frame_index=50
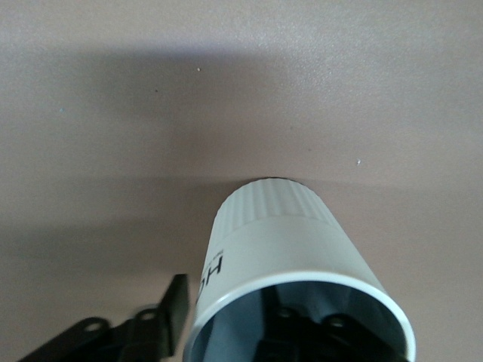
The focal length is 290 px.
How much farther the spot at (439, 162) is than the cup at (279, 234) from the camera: 58 mm.
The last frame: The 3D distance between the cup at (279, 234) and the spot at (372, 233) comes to 104 mm.
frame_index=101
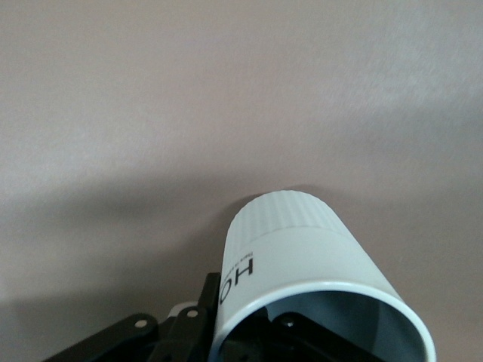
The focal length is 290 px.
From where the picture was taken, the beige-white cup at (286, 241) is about 127 mm away.
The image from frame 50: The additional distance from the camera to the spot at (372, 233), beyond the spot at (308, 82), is 34 mm.
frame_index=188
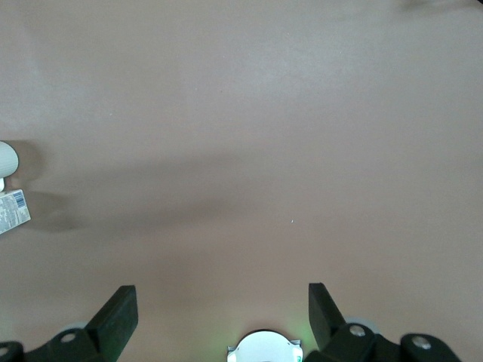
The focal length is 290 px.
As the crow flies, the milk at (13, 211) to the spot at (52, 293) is 238 mm.
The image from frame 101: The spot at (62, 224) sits 217 mm from the camera.
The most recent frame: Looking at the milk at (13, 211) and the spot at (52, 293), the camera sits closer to the milk at (13, 211).
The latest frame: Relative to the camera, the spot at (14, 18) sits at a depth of 545 mm.
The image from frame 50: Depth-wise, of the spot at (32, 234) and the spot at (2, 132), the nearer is the spot at (2, 132).
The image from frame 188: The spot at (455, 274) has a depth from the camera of 674 mm.
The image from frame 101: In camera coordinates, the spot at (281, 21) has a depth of 184 mm.
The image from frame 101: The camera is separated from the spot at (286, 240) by 127 mm.
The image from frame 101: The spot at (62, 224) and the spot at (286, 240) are 180 mm apart.
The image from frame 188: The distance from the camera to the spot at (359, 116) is 584 mm.
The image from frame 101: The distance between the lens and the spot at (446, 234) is 193 mm.
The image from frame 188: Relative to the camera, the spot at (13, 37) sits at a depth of 554 mm.
